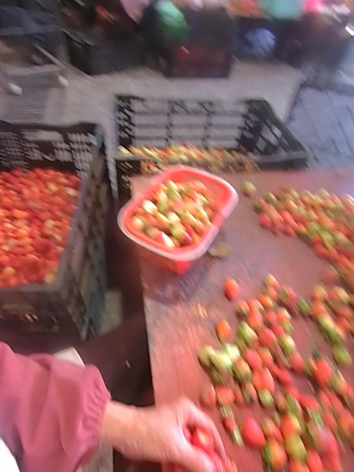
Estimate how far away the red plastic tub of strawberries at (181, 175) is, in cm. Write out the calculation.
Edges: (216, 175), (152, 261)
Actual span: about 22.9 cm
Span in pixels = sqrt((216 - 152)^2 + (261 - 175)^2) = 107 px
Focal length: about 280 px
Depth = focal length * actual span / span in pixels = 280 * 22.9 / 107 = 59.9 cm
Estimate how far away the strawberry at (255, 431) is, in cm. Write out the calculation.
Edges: (246, 418), (259, 448)
Actual span: about 4.7 cm
Span in pixels = sqrt((259 - 246)^2 + (448 - 418)^2) = 33 px
Depth = focal length * actual span / span in pixels = 280 * 4.7 / 33 = 39.9 cm
